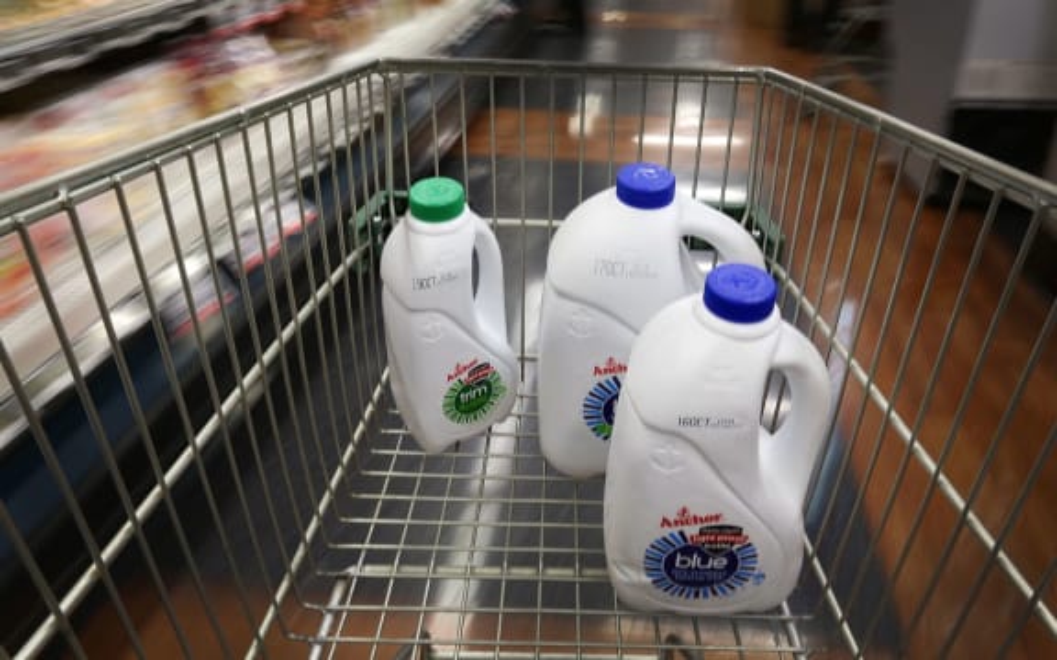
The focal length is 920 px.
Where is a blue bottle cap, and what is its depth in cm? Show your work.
Location: (740, 292)
Edge pixels: (705, 286), (775, 297)
Apparent span = √((775 − 705)² + (297 − 286)²) = 71 px
Real span ≈ 4.2 cm
Depth = focal length × real span ÷ apparent span = 920 × 4.2 ÷ 71 = 54.4 cm
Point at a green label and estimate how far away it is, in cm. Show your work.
Location: (472, 391)
Edge pixels: (452, 420), (490, 363)
Apparent span = √((490 − 452)² + (420 − 363)²) = 69 px
Real span ≈ 5.6 cm
Depth = focal length × real span ÷ apparent span = 920 × 5.6 ÷ 69 = 74.7 cm
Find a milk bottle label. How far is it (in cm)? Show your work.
Location: (701, 556)
Edge pixels: (646, 552), (758, 561)
Apparent span = √((758 − 646)² + (561 − 552)²) = 112 px
Real span ≈ 7.3 cm
Depth = focal length × real span ÷ apparent span = 920 × 7.3 ÷ 112 = 60.0 cm
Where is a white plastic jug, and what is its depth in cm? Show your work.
Location: (714, 455)
Edge pixels: (689, 613), (740, 264)
Apparent span = √((740 − 689)² + (613 − 264)²) = 353 px
Real span ≈ 22.1 cm
Depth = focal length × real span ÷ apparent span = 920 × 22.1 ÷ 353 = 57.6 cm
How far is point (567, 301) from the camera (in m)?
0.68
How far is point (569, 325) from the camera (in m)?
0.69
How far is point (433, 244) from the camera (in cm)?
68.7
